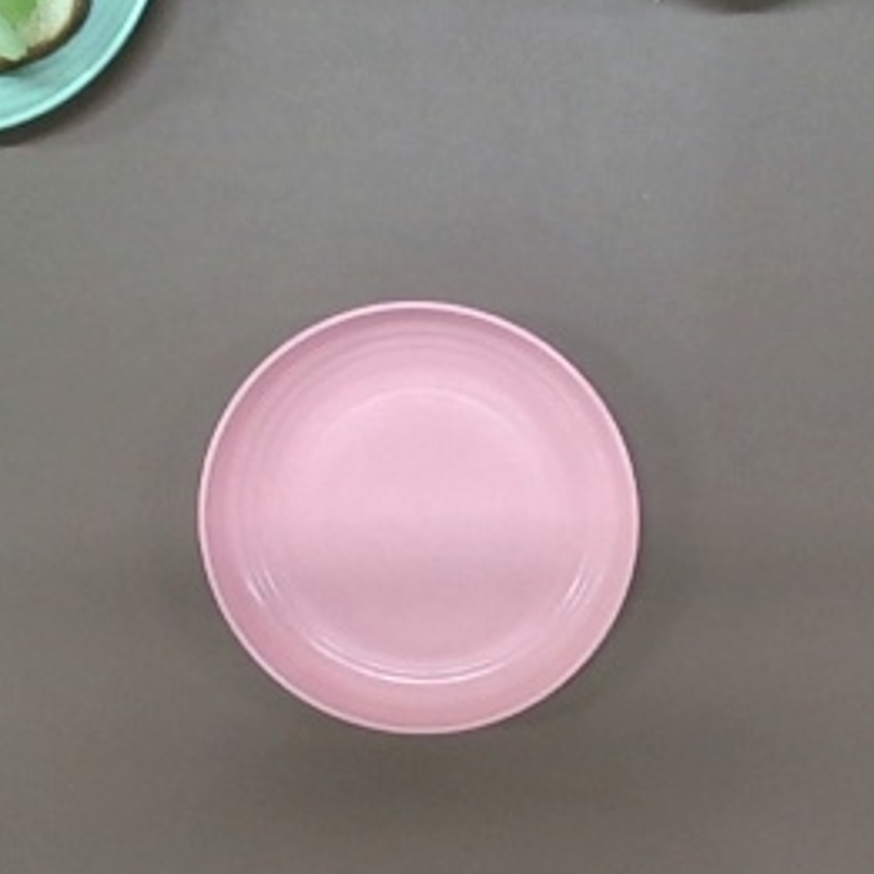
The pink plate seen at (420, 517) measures 19.9 centimetres across.
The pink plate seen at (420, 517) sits 60.9 centimetres from the camera.
